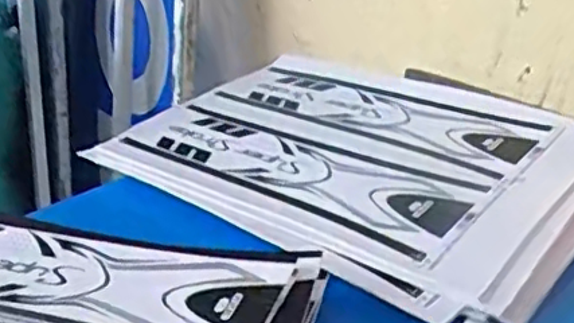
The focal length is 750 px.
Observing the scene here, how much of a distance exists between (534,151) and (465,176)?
63 mm

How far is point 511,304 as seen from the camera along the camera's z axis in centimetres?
40.6

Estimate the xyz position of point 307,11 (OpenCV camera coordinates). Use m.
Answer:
(0.039, -0.286, 1.436)

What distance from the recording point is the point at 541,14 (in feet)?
3.50

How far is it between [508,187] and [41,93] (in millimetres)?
1640

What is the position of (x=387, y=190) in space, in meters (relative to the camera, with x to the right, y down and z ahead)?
(0.069, 0.020, 0.509)

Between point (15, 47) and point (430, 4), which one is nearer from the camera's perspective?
point (430, 4)

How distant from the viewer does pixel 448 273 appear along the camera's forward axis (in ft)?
1.40

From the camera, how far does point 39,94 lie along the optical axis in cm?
192.1

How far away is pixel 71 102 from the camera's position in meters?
2.04

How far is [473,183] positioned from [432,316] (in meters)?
0.13

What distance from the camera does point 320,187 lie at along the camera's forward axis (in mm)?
520

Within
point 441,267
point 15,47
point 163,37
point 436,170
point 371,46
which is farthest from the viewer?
point 15,47

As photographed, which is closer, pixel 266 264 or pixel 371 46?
pixel 266 264

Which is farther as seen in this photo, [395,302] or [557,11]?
[557,11]

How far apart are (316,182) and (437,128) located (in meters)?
0.12

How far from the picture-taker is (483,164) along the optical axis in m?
0.53

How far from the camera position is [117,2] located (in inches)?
67.13

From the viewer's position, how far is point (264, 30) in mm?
1561

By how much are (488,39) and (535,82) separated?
0.10 meters

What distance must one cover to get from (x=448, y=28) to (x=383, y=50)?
0.15 m

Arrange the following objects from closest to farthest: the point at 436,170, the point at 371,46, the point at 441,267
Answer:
the point at 441,267 → the point at 436,170 → the point at 371,46

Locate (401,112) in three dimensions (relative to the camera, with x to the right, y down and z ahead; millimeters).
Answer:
(94, -40, 614)
